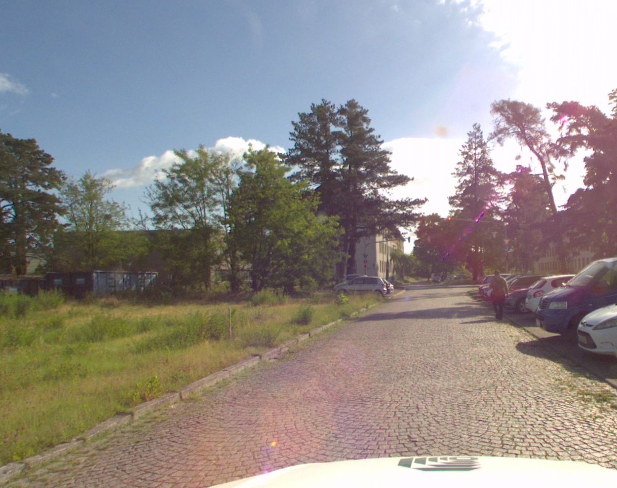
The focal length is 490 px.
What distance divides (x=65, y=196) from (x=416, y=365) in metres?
63.1

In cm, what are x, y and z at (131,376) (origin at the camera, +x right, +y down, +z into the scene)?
(-261, 206, 850)

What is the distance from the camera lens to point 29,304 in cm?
2131

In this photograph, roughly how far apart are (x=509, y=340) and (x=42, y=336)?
1127cm

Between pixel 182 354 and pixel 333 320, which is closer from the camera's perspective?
pixel 182 354

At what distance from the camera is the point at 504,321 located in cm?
1544

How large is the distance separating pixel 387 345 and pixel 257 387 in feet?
12.5

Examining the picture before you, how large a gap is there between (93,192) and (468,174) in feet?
168

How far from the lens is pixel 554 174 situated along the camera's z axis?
4740cm

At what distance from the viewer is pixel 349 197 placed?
184 ft

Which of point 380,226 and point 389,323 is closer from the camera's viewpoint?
point 389,323

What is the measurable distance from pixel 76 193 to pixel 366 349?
66116mm

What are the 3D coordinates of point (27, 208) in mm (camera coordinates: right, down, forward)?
(-30597, -3722, 66388)

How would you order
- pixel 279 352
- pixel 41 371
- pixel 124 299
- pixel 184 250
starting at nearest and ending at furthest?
1. pixel 41 371
2. pixel 279 352
3. pixel 124 299
4. pixel 184 250

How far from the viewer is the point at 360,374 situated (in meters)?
7.72

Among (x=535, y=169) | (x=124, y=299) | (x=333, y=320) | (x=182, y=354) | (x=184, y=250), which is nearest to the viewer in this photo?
(x=182, y=354)

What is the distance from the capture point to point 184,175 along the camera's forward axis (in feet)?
112

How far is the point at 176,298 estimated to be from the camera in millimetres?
32082

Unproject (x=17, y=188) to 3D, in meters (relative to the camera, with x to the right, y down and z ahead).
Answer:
(-31.56, -6.00, 66.63)

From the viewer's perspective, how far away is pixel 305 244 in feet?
117

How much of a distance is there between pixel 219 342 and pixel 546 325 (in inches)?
288

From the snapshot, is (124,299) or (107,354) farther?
(124,299)

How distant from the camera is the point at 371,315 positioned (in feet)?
65.1
